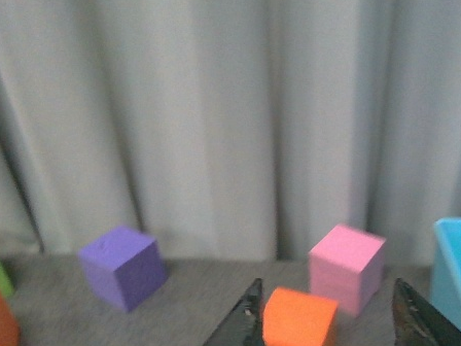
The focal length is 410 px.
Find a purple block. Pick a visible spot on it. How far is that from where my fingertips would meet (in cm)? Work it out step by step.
Where the fingertips would meet: at (318, 289), depth ≈ 10.0 cm
Purple block: at (122, 264), depth ≈ 42.8 cm
Forward = object depth - fingertip depth = 42.8 - 10.0 = 32.8 cm
Right of the fingertips ≈ -18.0 cm
Down from the fingertips ≈ 4.7 cm
Straight-line distance = √(forward² + right² + down²) = √(32.8² + (-18.0)² + 4.7²) = 37.7 cm
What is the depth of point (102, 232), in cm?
50.4
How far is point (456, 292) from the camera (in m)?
0.322
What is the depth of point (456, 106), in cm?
42.1
